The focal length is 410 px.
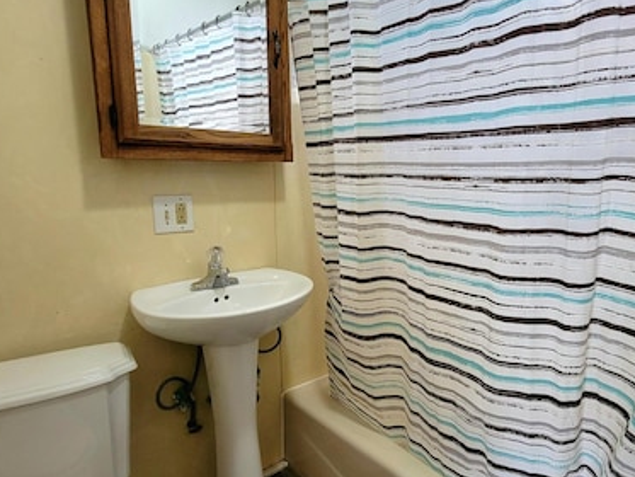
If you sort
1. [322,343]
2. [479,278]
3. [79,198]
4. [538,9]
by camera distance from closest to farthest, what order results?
[538,9]
[479,278]
[79,198]
[322,343]

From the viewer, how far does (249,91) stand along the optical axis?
1.54 metres

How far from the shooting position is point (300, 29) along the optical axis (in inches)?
61.6

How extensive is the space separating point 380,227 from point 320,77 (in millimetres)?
590

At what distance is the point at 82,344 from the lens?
1.38 meters

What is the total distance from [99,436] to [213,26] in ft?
4.25

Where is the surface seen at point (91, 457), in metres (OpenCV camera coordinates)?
(-0.58, 0.58, 1.21)

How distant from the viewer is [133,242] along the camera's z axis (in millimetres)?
1426

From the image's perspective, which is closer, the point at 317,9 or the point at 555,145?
the point at 555,145

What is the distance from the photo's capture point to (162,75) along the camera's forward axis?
1.38 m

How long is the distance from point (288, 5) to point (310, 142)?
492 mm

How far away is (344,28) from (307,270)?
0.94 metres

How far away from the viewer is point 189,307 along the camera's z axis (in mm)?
1394

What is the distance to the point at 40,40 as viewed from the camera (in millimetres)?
1234

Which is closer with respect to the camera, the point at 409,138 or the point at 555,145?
the point at 555,145

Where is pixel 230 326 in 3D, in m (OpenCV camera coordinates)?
(-0.22, 0.24, 1.19)

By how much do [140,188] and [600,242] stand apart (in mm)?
1318

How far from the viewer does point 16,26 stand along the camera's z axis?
3.96 ft

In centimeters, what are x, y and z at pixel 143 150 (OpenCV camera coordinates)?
(-50, -26, 133)

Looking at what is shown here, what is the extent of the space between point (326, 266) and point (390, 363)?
0.46m

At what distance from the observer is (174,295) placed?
1.41 metres

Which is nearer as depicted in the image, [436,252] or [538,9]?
[538,9]

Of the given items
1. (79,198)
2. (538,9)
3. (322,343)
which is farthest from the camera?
(322,343)
